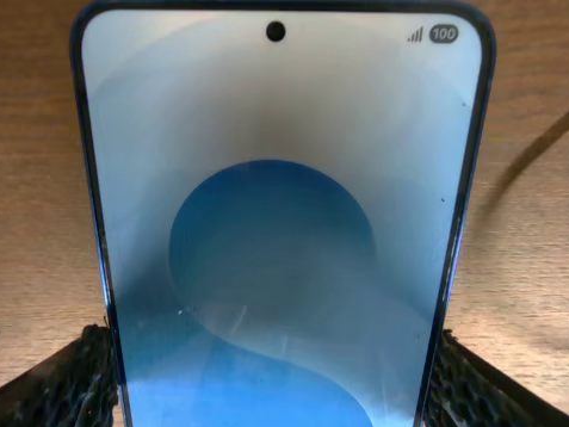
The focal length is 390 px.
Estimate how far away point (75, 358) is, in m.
0.075
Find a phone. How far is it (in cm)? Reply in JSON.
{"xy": [283, 115], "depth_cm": 7.3}
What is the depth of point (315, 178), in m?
0.076
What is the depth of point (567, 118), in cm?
15.7
